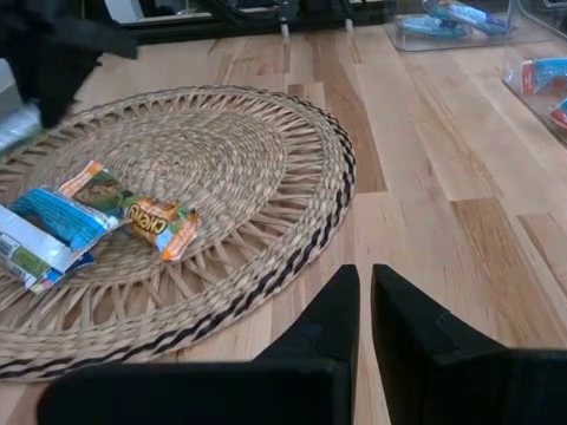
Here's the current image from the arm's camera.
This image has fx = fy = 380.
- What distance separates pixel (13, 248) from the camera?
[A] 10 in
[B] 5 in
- [A] 10 in
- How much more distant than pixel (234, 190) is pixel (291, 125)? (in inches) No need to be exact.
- 3 in
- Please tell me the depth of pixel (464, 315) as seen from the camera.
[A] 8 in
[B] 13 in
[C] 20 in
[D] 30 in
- [A] 8 in
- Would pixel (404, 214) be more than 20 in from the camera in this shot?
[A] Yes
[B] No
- [B] No
